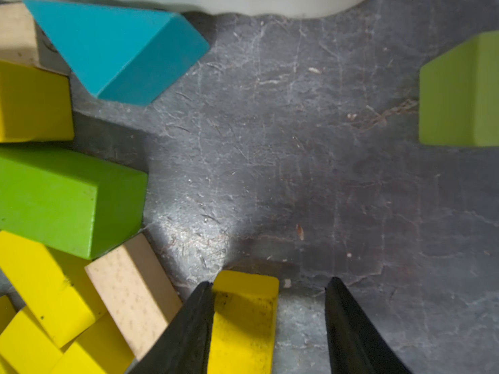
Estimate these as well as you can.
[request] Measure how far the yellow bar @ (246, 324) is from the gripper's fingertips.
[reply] 0.6in.
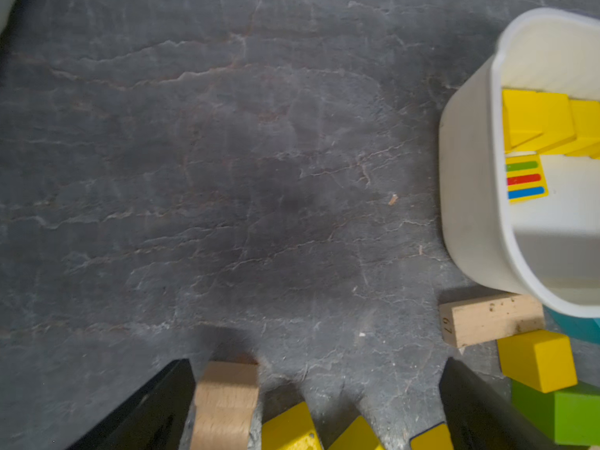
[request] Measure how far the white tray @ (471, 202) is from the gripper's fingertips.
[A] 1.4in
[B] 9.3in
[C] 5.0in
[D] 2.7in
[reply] [C] 5.0in
